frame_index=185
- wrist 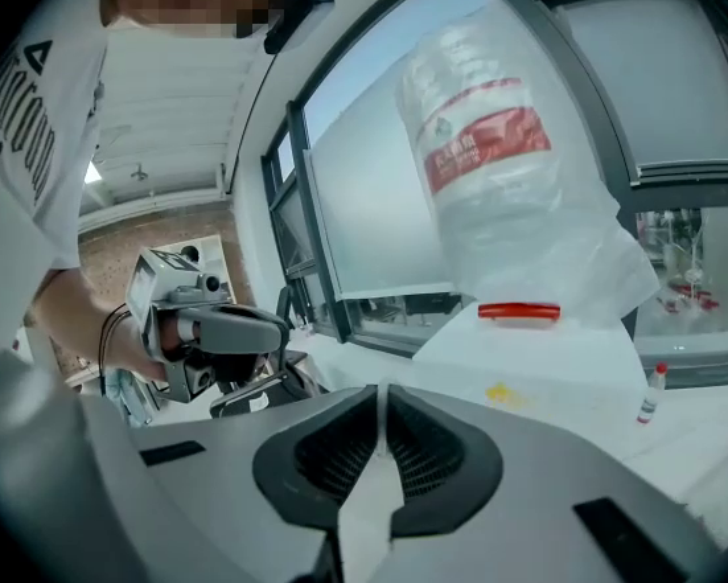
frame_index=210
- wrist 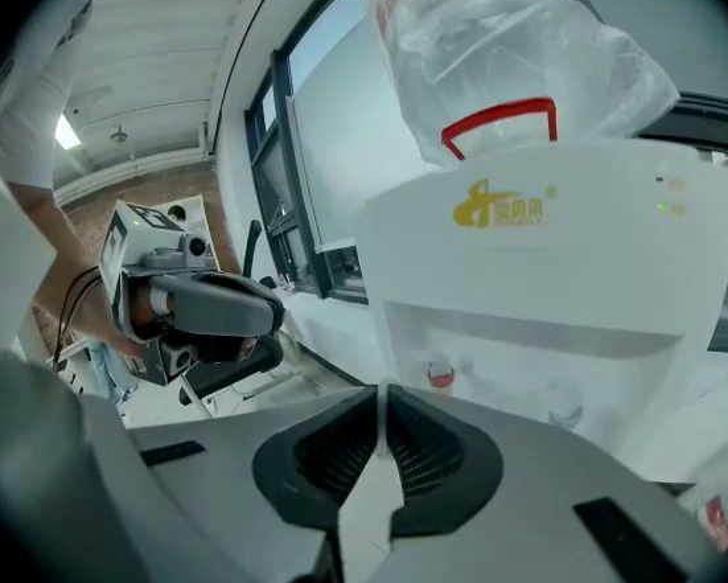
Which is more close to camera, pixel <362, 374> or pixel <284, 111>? pixel <362, 374>
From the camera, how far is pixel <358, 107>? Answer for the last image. 0.813 m
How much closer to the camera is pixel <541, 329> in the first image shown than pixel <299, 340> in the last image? 1.349 m
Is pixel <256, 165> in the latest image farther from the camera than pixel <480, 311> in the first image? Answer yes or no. yes
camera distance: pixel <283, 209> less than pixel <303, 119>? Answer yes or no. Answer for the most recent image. no
